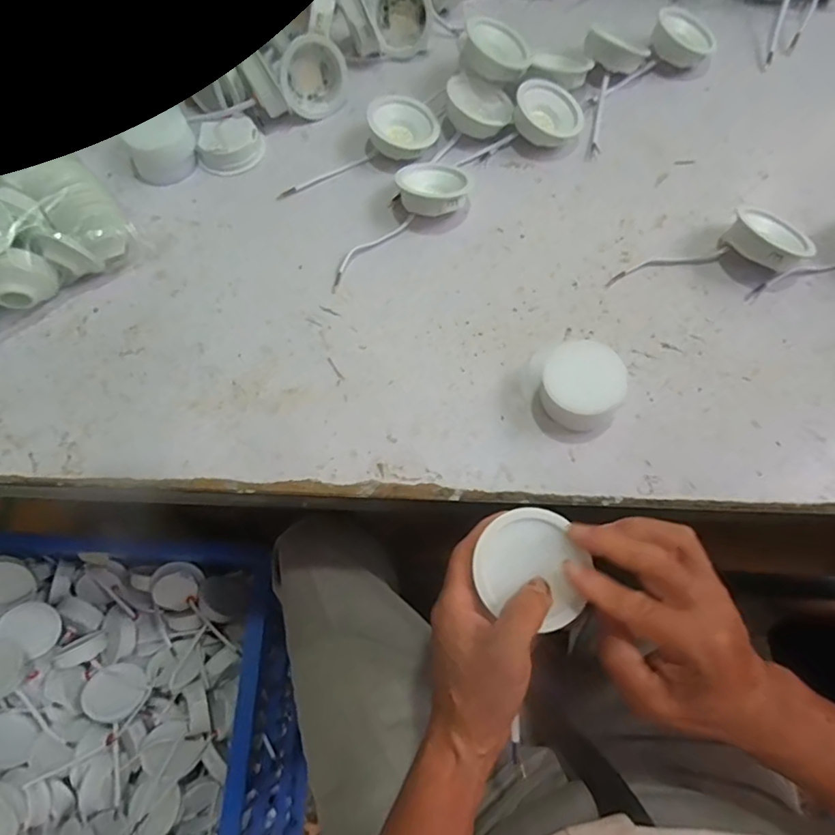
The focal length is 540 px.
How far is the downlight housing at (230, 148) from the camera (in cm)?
54.7
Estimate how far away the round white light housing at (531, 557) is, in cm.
32.7
